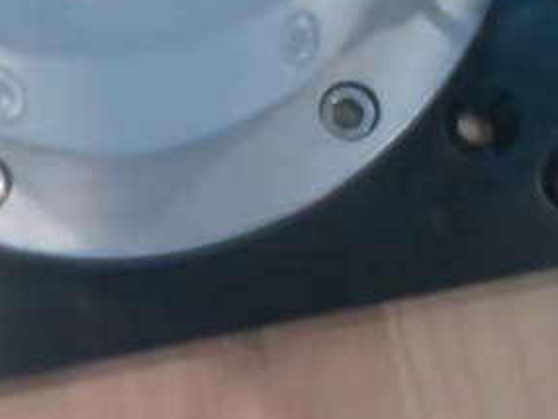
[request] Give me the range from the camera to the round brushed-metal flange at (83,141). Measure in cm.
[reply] 13.1 cm
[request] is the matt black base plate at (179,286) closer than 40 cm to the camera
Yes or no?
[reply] yes
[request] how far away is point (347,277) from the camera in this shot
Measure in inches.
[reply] 7.0 in
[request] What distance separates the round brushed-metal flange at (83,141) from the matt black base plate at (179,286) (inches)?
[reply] 1.6 in
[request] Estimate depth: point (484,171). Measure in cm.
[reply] 18.5 cm
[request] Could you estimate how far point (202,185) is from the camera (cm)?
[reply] 15.5 cm
